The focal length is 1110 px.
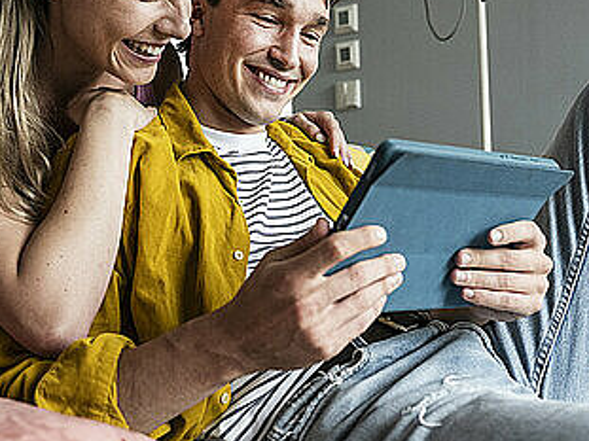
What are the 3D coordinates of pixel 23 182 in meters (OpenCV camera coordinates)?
(-0.29, -0.04, 1.20)

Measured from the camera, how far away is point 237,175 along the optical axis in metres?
1.35

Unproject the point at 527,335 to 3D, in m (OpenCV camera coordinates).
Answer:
(0.26, 0.13, 1.22)

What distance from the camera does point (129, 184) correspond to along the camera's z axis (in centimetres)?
125

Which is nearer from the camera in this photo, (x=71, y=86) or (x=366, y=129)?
(x=71, y=86)

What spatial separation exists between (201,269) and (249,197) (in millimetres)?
160

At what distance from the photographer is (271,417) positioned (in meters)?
1.12

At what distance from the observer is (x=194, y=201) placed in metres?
1.24

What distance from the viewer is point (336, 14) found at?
11.6 ft

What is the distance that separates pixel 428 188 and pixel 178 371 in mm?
284

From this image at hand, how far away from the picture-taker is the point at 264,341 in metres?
0.99

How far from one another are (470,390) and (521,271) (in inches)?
6.6

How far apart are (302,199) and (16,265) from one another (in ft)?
1.30

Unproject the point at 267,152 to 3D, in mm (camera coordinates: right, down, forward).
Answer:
(-34, -88, 1421)

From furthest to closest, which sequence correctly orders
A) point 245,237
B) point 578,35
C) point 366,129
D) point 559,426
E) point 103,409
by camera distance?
point 366,129 → point 578,35 → point 245,237 → point 103,409 → point 559,426

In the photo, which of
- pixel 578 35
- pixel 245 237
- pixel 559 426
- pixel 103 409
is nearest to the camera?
pixel 559 426

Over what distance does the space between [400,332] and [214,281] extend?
0.22 meters

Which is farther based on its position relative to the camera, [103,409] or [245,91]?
[245,91]

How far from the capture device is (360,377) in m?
1.13

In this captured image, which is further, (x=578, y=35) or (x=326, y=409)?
(x=578, y=35)

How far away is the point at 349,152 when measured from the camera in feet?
5.03

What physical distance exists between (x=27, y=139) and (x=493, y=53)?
2.14m

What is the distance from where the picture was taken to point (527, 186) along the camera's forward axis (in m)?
1.07
